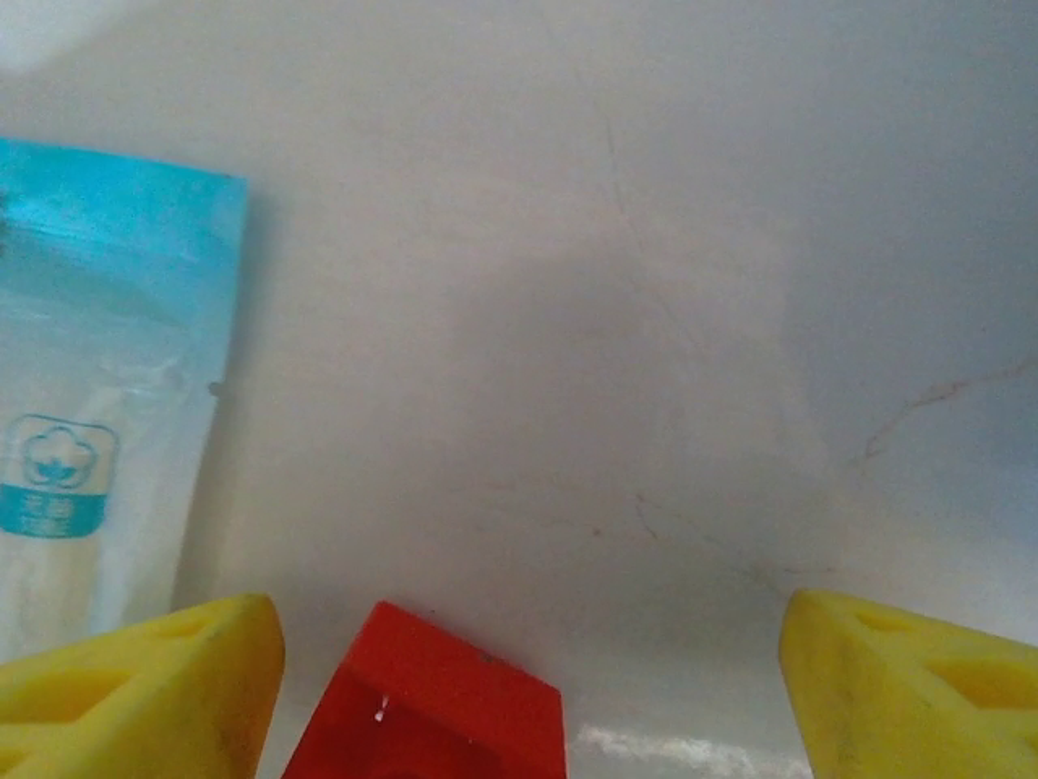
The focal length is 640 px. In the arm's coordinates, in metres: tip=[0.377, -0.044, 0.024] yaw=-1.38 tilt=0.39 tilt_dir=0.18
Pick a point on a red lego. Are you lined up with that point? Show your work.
Red lego: pixel (416, 705)
Going straight down, the gripper lands at: (530, 608)
Gap right in the image ≈ -0.015 m
Gap up in the image ≈ -0.006 m
Image right, in the arm's axes = (cos(yaw), sin(yaw)) = (cos(-1.38), sin(-1.38)) = (0.190, -0.982)
Image up, in the arm's axes = (-sin(yaw), cos(yaw)) = (0.982, 0.190)
Move = gap right × image right + gap up × image up = -0.015 × (0.190, -0.982) + (-0.006) × (0.982, 0.190) = (-0.009, 0.014) m
New position = tip + move = (0.377, -0.044) + (-0.009, 0.014) = (0.368, -0.030) m
Length of the move = √((-0.009)² + 0.014²) = 0.017 m
Lined up (within 0.02 m)? 0.017 < 0.02, so yes
